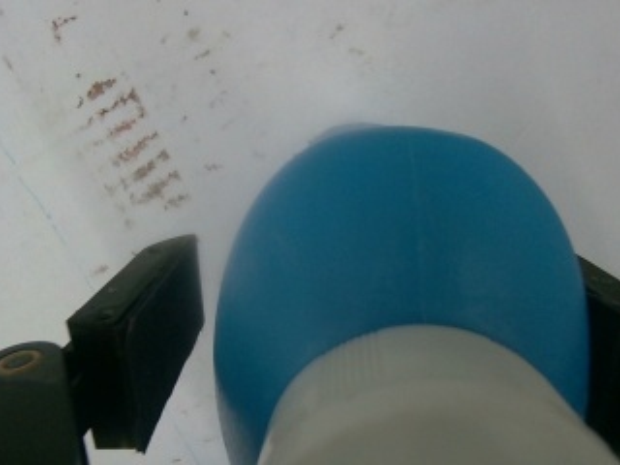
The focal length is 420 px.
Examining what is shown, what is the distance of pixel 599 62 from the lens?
19.9 cm

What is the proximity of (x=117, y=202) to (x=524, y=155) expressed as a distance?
0.210m

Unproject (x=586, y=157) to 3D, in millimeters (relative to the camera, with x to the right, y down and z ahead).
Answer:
(137, -37, 207)

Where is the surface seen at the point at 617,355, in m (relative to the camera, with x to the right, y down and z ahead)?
(0.051, 0.020, 0.069)

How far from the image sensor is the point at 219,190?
21.8cm

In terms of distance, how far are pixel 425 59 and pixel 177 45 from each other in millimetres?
121

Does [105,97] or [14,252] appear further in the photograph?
[14,252]

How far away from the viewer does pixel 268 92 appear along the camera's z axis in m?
0.208

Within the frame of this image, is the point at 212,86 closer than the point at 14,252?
Yes

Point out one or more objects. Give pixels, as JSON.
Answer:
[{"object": "bottle", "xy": [403, 281]}]

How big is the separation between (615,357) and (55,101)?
247 millimetres

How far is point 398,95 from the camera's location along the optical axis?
0.206 metres

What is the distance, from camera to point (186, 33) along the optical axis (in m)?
0.204

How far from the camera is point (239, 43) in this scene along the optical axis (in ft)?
0.670

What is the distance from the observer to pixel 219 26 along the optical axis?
0.203 metres

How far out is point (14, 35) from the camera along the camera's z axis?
0.208 meters

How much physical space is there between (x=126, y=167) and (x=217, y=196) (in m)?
0.050
